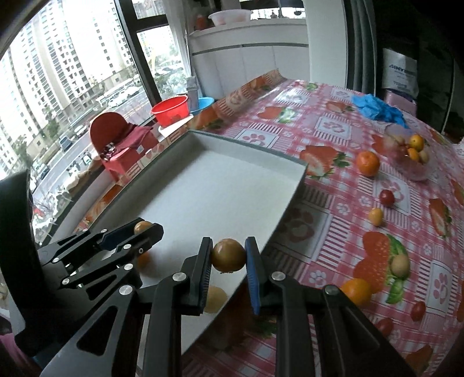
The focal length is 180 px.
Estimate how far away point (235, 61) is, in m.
1.246
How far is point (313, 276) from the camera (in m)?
0.155
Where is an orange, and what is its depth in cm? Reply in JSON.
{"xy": [368, 162], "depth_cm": 19.5}
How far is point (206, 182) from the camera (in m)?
0.260
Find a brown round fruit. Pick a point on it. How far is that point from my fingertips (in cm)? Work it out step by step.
Where the fingertips would meet: at (229, 247), depth: about 12.9 cm
Brown round fruit: at (228, 254), depth: about 10.5 cm
Forward = object depth - fingertip depth = 10.5 - 12.9 = -2.4 cm
Right of the fingertips: about -0.1 cm
Down from the fingertips: about -0.3 cm
Straight-line distance = sqrt(forward^2 + right^2 + down^2) = sqrt((-2.4)^2 + (-0.1)^2 + (-0.3)^2) = 2.4 cm
